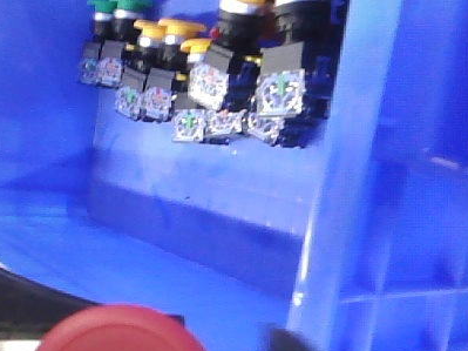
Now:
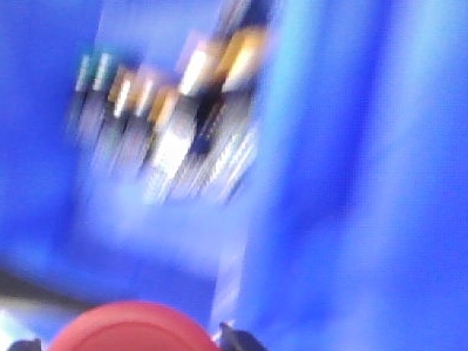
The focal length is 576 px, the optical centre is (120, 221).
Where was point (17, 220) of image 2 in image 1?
[34, 168]
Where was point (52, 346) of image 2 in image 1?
moved
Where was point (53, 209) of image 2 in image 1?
[73, 157]
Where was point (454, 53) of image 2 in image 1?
out of view
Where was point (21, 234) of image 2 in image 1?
[39, 184]
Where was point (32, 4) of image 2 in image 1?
out of view
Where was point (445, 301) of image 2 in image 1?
out of view
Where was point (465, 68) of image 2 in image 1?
out of view
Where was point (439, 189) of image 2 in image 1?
out of view
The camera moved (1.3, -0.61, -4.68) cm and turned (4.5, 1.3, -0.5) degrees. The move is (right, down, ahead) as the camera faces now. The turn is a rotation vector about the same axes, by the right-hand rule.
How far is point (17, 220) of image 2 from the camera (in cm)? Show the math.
Match in image 1: (34, 168)
Lens distortion: small
Without the rotation = (34, 168) rotated by (-4.5, -1.3, 0.5) degrees = (21, 212)
Disparity in y = 212 - 220 = -8 px, too small to triangulate
Depth by eye ≈ 61.3 cm
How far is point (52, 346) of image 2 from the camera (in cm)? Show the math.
Match in image 1: it moved, so can't triangulate
Depth by eye ≈ 10.7 cm
